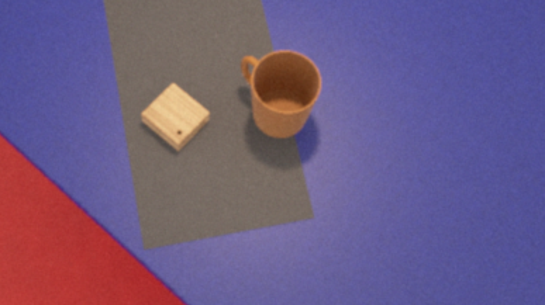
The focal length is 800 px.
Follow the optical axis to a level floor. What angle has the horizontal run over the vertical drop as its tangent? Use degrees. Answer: 22
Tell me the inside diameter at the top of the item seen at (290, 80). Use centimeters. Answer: 8.6
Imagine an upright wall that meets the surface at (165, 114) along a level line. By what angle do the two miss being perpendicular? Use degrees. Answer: 0
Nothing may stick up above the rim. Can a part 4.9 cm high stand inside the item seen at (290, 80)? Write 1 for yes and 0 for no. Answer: 1
